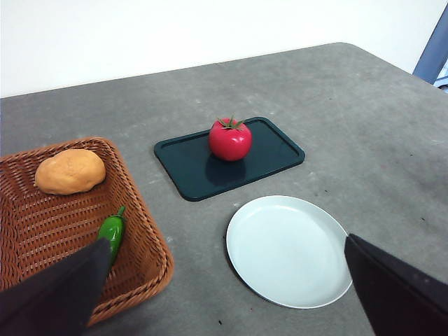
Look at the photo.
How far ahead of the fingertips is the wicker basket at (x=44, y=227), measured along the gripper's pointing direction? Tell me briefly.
0.284 metres in the pointing direction.
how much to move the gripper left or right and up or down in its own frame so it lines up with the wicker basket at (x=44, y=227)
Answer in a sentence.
Move the gripper 0.259 metres to the left and 0.163 metres down.
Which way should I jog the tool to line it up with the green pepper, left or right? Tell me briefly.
Left, as far as I can tell.
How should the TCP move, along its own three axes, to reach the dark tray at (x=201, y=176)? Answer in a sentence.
Shift 0.051 metres to the left, 0.140 metres down and 0.416 metres forward.
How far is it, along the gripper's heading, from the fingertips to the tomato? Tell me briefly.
Something like 0.434 metres.
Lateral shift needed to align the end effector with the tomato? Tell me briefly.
From here, 0.001 metres to the left.
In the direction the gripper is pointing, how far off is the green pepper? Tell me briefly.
That'd be 0.259 metres.
